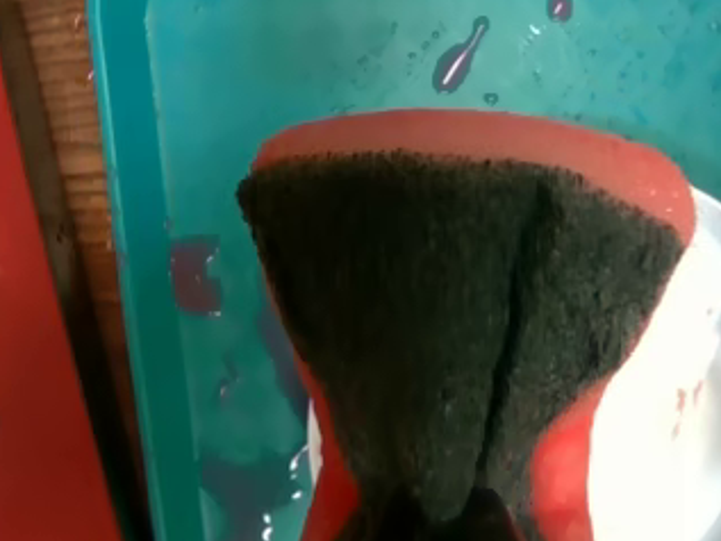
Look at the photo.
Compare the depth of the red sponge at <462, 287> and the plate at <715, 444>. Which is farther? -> The plate.
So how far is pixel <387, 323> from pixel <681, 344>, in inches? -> Roughly 8.9 in.
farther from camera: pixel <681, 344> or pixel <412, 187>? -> Pixel <681, 344>.
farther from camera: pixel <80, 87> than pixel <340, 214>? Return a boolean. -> True
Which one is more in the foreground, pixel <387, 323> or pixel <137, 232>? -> Pixel <387, 323>.
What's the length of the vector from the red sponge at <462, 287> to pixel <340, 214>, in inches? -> Roughly 0.6 in.
